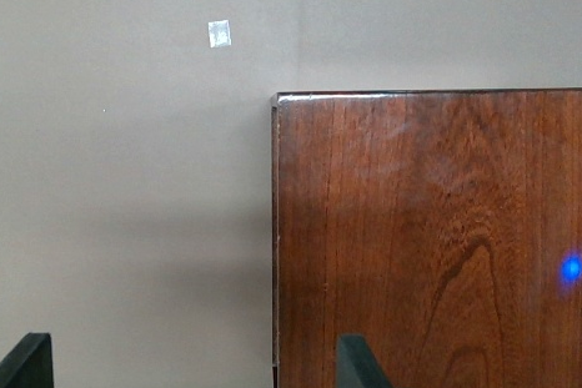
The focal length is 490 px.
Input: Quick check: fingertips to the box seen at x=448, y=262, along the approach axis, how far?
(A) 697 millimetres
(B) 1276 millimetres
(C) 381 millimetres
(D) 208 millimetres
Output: D
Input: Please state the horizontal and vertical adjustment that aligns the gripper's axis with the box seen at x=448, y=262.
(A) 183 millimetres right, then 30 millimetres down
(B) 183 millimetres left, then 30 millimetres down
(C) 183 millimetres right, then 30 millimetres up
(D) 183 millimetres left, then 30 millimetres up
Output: A
